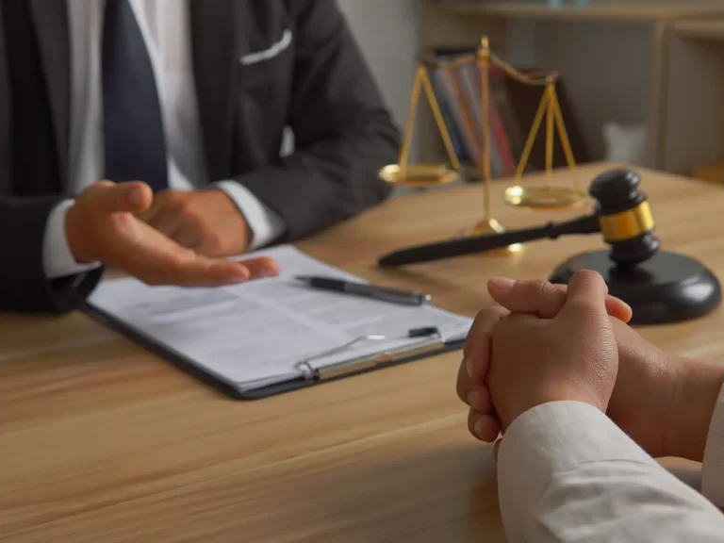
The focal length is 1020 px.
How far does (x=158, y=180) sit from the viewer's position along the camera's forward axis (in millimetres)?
1541

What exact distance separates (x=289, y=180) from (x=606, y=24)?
2.01m

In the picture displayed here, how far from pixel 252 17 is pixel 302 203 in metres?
0.45

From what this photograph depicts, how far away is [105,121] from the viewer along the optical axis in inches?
60.4

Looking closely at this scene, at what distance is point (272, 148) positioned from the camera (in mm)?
1755

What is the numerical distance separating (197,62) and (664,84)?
138 centimetres

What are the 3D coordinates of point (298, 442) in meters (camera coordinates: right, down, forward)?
(-0.05, 0.13, 0.75)

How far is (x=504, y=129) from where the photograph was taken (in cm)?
299

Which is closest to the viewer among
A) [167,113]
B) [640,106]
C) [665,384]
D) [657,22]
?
[665,384]

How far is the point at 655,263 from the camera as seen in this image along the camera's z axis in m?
1.05

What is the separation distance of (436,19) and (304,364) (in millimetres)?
2545

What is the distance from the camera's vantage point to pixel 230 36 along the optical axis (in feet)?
5.13

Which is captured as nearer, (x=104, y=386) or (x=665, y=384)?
(x=665, y=384)

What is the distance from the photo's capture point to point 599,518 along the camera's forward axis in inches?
22.1

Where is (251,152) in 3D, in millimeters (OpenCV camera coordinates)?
(-180, -194, 1655)

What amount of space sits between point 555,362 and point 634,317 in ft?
1.02

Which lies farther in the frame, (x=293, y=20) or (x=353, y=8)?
(x=353, y=8)

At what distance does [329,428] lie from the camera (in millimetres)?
770

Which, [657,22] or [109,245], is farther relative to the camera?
[657,22]

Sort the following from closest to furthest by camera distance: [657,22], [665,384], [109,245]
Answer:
[665,384]
[109,245]
[657,22]

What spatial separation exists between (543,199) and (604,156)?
199 cm

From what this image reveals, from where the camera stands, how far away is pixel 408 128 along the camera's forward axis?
1337mm

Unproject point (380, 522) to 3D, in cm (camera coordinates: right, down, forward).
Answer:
(1, 16, 63)
